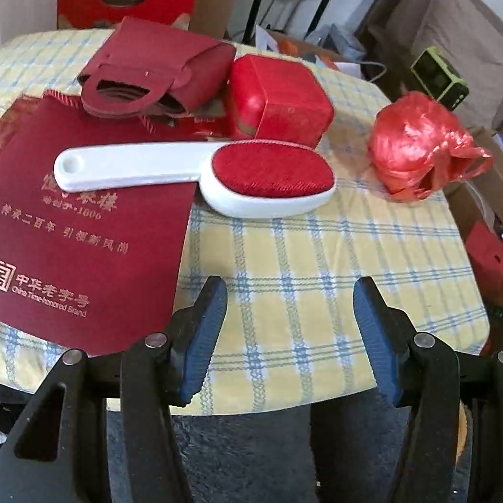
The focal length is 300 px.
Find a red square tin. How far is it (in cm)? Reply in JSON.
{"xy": [280, 103], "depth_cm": 20.3}
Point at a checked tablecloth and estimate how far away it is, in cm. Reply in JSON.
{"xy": [315, 273], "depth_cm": 20.3}
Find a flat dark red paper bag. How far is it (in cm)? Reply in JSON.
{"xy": [71, 225], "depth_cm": 13.0}
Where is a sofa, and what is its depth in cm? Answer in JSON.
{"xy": [474, 43], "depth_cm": 77.2}
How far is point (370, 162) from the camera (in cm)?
30.4
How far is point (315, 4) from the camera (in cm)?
90.9
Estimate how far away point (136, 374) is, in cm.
6.0
